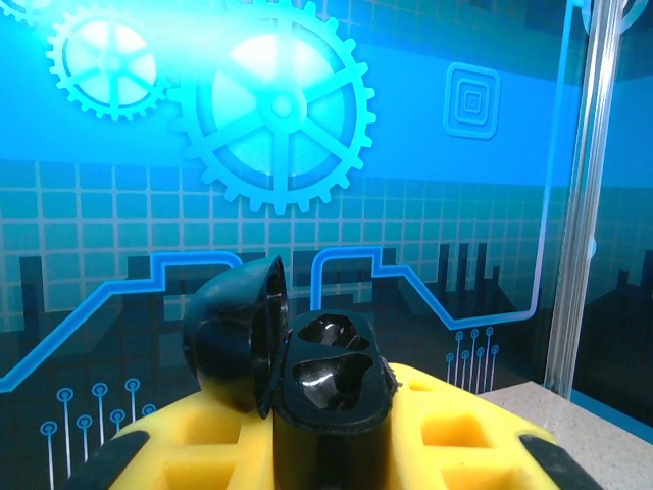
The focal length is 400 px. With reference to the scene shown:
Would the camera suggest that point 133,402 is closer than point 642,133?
Yes

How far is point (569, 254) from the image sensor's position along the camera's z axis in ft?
2.582

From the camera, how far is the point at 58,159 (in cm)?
44.4

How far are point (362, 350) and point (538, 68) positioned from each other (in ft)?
2.645

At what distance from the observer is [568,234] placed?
0.787m

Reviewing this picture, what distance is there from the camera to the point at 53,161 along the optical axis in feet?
1.449

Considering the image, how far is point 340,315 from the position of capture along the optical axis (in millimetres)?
100

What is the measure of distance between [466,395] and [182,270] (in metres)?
0.491

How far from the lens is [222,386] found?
0.208 ft

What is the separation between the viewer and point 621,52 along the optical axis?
2.353 feet

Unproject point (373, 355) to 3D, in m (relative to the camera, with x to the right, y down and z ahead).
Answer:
(0.010, 0.023, 0.081)

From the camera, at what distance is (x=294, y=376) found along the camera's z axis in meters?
0.074

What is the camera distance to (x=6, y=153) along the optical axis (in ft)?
1.391

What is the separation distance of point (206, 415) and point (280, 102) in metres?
0.520

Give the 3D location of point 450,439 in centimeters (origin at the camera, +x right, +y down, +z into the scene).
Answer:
(2.1, 3.3, 6.7)

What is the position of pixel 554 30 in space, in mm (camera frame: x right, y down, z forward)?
(414, -388, 712)

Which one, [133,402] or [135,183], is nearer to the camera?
[135,183]

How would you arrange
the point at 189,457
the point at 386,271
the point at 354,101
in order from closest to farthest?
the point at 189,457, the point at 354,101, the point at 386,271

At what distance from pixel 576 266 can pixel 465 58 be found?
46.1 cm

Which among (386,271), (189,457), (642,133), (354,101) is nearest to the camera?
(189,457)

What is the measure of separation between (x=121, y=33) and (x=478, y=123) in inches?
21.36

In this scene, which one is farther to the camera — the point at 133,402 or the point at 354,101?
the point at 354,101

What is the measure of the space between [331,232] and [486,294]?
34.3cm
